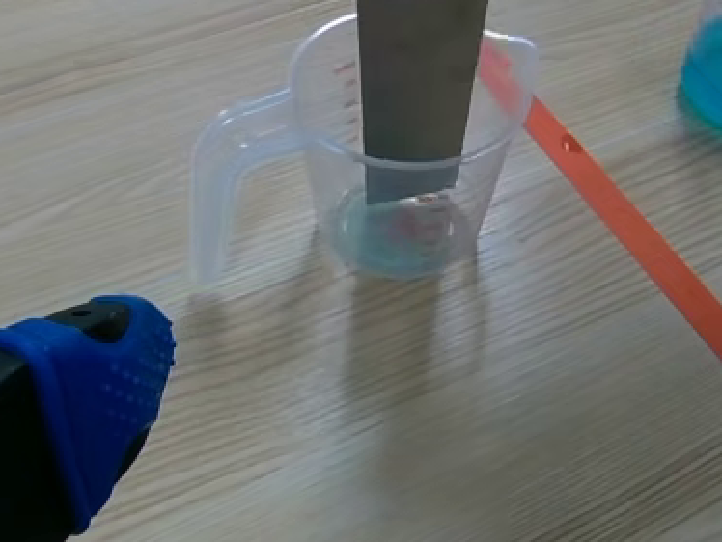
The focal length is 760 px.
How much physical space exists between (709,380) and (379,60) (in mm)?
192

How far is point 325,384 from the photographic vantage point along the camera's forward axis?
1.016 ft

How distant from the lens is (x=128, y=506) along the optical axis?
0.280 meters

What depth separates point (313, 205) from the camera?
366 mm

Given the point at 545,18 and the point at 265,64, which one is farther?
the point at 545,18

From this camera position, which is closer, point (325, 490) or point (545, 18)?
point (325, 490)

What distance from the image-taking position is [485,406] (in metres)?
0.305

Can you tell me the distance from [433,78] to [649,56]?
0.770 ft

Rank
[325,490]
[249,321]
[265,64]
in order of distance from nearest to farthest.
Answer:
[325,490], [249,321], [265,64]

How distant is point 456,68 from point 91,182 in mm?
202

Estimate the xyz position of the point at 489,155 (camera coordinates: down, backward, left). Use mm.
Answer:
(-41, -269, -46)

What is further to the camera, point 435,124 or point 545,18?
point 545,18

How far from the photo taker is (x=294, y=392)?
0.308 meters

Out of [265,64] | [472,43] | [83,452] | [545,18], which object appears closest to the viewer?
[83,452]

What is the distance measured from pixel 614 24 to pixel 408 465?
310mm

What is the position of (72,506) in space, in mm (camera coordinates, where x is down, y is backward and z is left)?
(30, -97, 37)

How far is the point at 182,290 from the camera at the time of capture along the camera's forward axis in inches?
13.27

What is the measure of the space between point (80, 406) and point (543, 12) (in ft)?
1.414

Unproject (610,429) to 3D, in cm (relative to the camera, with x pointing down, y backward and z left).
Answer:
(6.4, -29.9, -10.1)

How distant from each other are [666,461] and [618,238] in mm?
113

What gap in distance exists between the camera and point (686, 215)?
1.200 feet

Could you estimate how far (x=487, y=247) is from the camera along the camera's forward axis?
0.353 m

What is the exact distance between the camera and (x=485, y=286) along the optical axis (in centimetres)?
33.9
